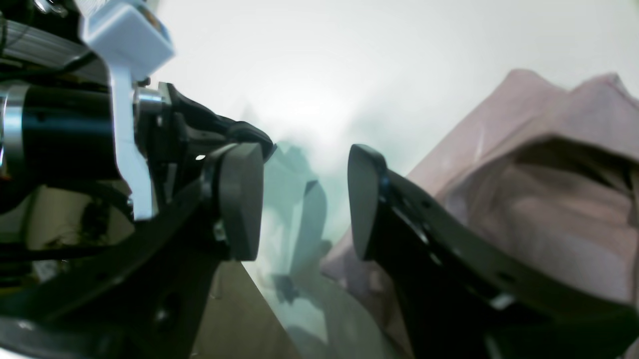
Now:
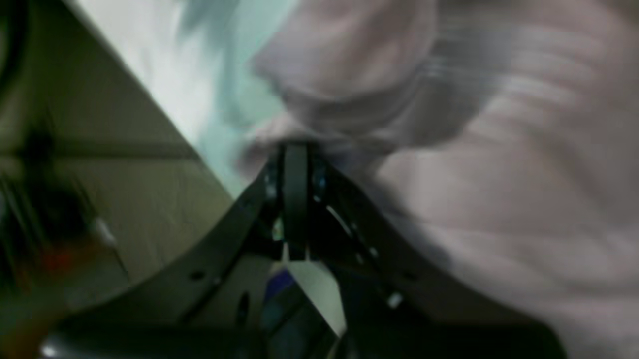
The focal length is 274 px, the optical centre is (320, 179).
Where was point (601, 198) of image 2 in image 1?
out of view
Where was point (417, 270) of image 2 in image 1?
on the gripper
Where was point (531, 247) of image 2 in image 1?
out of view
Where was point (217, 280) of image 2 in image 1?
on the gripper
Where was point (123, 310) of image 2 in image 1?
on the gripper
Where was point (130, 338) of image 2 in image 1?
on the gripper
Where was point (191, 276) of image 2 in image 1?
on the gripper
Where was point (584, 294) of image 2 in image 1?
out of view
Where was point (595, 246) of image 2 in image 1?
out of view
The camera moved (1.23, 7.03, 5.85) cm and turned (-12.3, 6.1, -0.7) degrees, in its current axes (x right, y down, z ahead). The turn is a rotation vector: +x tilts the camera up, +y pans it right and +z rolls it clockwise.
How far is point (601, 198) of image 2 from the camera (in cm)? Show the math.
Match in image 1: out of view, so can't triangulate
Depth ≈ 10.8 cm
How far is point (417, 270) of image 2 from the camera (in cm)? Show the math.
Match in image 1: it moves with the camera, so can't triangulate
Depth ≈ 6.1 cm
